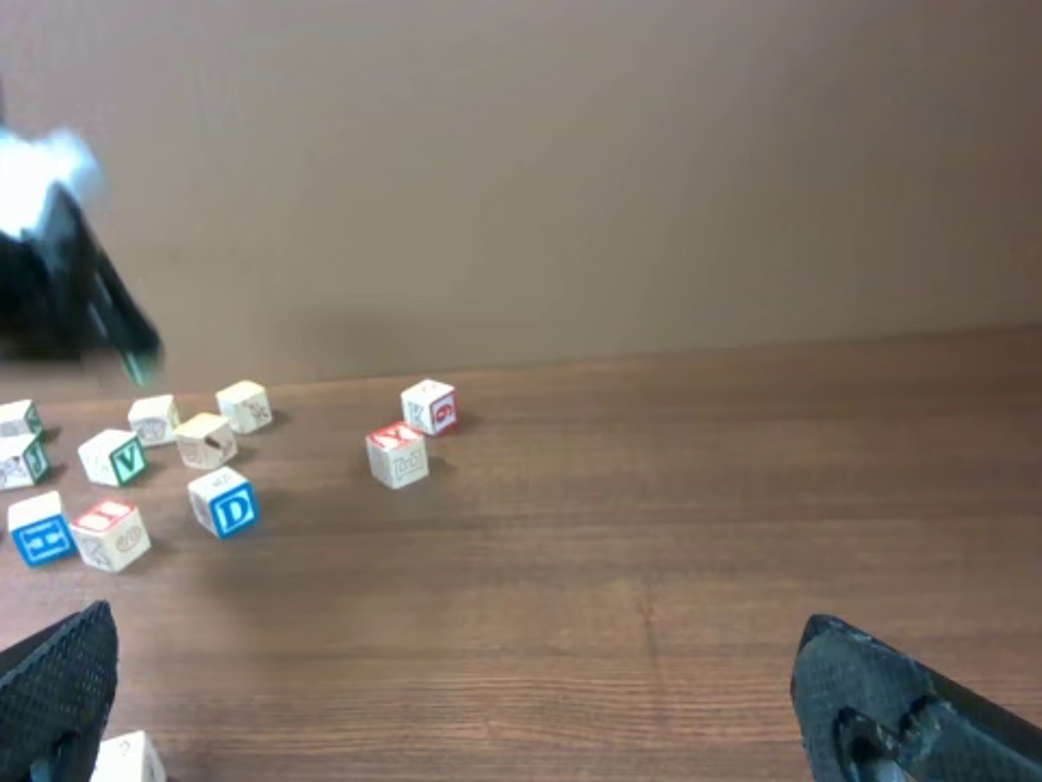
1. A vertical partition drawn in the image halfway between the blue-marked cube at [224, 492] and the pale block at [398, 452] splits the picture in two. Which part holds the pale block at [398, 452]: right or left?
right
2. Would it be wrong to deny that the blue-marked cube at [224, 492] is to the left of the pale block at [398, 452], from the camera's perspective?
yes
